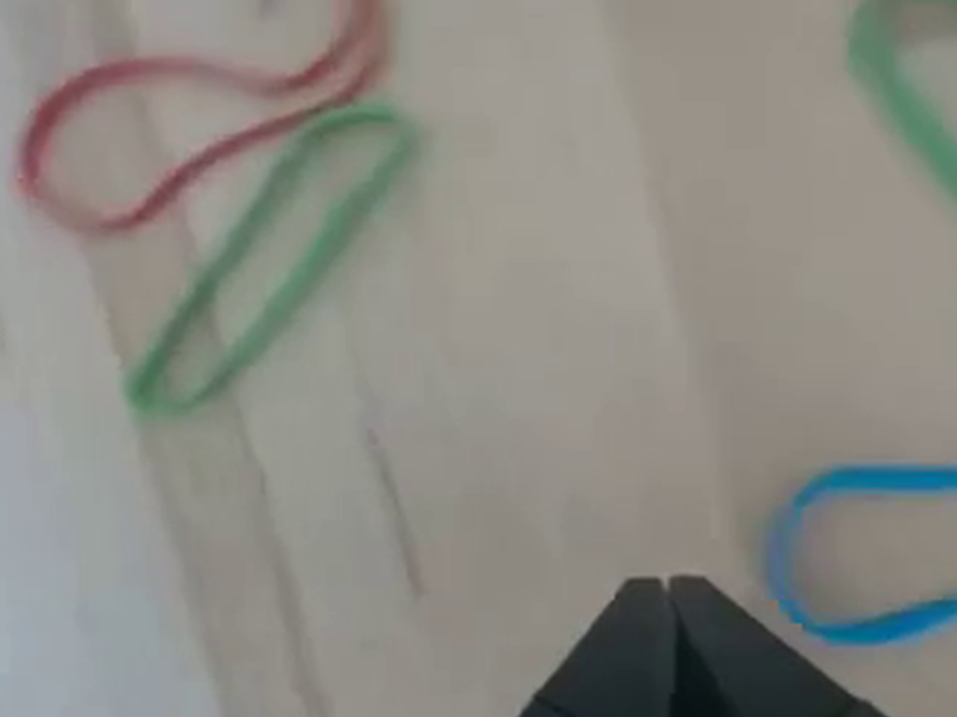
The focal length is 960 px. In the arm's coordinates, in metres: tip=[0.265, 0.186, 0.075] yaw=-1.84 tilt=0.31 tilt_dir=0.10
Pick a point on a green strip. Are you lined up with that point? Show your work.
Green strip: pixel (370, 115)
Spot straight below the gripper: (666, 530)
Error right in the picture ≈ -0.060 m
Error up in the picture ≈ 0.083 m
Picture right, in the arm's axes = (cos(yaw), sin(yaw)) = (cos(-1.84), sin(-1.84)) = (-0.266, -0.964)
Picture up, in the arm's axes = (-sin(yaw), cos(yaw)) = (0.964, -0.266)
Move = error right * picture right + error up * picture up = -0.060 * (-0.266, -0.964) + 0.083 * (0.964, -0.266) = (0.096, 0.036) m
Goal = tip + move = (0.265, 0.186) + (0.096, 0.036) = (0.361, 0.222) m
Length of the move = sqrt(0.096^2 + 0.036^2) = 0.103 m
Lined up (within 0.02 m)? 0.103 >= 0.02, so no
